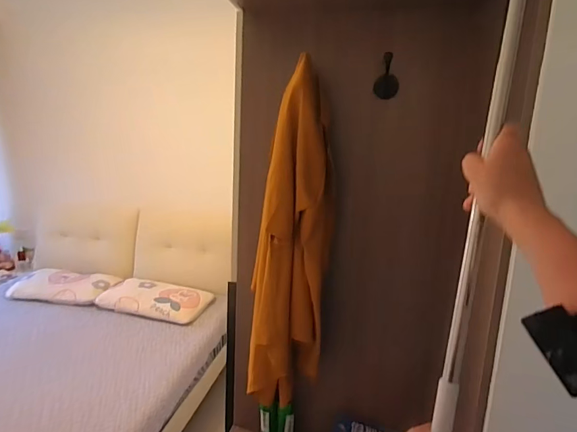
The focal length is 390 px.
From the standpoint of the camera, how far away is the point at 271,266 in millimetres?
964

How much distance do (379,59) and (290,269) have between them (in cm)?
54.7

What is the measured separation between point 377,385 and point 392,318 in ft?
0.65

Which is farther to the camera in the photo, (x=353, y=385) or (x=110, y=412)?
(x=110, y=412)

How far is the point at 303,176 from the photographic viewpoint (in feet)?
2.95

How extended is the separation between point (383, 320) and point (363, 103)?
2.001 feet

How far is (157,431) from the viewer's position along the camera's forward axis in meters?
1.74

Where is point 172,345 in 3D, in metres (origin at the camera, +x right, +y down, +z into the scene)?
(-0.667, 0.743, 2.224)

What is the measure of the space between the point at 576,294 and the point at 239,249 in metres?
0.92

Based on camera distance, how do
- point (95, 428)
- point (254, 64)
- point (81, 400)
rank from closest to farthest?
point (254, 64)
point (95, 428)
point (81, 400)

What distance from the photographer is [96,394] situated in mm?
1761

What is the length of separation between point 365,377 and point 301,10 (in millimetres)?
988

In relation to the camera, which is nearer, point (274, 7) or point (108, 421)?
point (274, 7)

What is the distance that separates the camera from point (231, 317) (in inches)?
46.71

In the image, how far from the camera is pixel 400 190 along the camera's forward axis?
3.550 ft

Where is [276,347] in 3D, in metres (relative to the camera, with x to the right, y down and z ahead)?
(-0.031, 0.335, 0.987)

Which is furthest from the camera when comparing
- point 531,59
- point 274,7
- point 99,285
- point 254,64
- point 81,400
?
point 99,285

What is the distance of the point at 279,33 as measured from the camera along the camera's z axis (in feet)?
3.16

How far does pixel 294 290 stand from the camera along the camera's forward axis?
3.230 feet

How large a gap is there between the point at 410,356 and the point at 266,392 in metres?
0.42

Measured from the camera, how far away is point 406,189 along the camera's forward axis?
1.08 m

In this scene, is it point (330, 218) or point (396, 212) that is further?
point (396, 212)

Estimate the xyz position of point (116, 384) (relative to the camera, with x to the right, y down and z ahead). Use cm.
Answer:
(-81.6, 80.3, 184.2)
